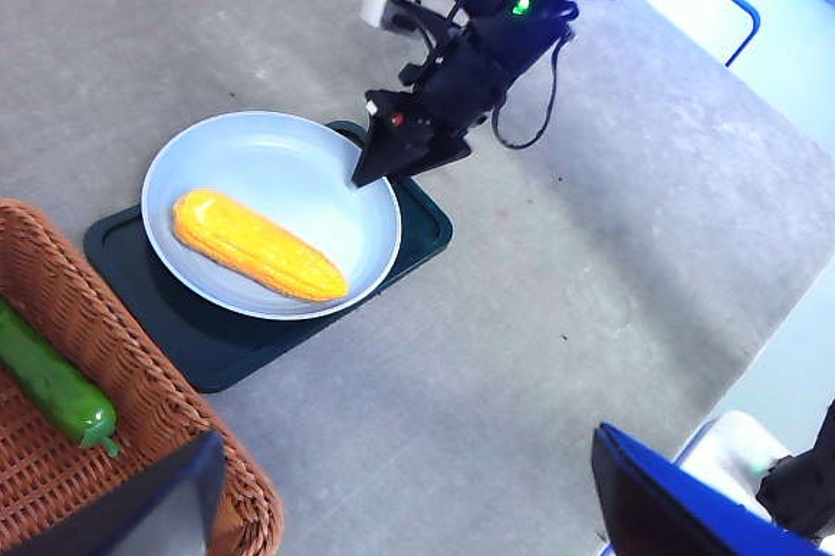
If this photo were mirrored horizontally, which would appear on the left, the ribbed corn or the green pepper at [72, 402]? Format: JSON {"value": "the ribbed corn"}
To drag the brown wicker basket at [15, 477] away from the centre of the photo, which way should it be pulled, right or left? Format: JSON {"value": "left"}
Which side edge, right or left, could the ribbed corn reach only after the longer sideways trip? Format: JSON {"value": "right"}
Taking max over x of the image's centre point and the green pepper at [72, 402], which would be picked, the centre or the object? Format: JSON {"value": "the centre"}
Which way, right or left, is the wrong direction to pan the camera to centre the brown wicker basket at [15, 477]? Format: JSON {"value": "right"}
